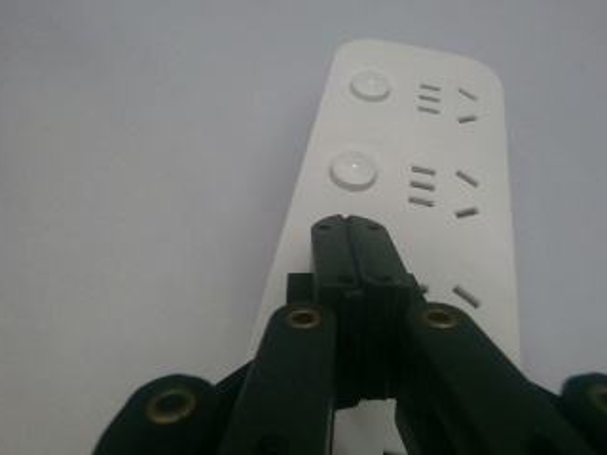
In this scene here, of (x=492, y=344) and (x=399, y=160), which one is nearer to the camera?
(x=492, y=344)

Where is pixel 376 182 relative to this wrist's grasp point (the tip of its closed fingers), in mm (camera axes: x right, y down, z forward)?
(15, -21, 18)

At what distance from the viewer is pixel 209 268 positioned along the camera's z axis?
5.74 inches

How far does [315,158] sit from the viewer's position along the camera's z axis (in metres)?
0.135

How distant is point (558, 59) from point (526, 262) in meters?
0.142

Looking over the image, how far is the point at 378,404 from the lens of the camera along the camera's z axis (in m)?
0.080

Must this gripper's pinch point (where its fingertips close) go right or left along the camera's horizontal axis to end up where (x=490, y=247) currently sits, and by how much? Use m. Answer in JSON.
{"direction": "right", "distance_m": 0.047}

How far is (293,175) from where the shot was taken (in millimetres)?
171

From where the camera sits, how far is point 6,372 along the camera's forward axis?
12.2 centimetres

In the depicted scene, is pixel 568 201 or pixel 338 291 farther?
pixel 568 201

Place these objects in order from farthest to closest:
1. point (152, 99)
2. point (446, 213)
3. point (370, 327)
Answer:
1. point (152, 99)
2. point (446, 213)
3. point (370, 327)

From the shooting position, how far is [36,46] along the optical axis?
0.204 metres

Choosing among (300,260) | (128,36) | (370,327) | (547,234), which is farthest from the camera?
(128,36)

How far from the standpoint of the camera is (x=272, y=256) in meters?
0.150

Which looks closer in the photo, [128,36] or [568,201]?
[568,201]

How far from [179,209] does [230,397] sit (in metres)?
0.107

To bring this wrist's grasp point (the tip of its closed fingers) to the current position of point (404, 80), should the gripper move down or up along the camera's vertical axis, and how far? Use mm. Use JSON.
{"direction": "up", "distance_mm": 63}

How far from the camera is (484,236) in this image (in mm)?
122

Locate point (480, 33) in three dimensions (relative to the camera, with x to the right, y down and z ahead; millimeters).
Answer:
(103, -113, 239)

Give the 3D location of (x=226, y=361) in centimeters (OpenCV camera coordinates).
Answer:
(-2.4, 4.2, 12.9)

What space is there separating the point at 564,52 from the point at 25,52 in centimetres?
28.9

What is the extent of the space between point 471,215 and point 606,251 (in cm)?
7.9

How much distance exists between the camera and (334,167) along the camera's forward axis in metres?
0.131

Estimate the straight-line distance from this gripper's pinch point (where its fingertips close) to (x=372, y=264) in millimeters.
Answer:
34

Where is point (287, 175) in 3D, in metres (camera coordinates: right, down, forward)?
(-0.007, -0.022, 0.171)

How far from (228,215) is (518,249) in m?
0.113
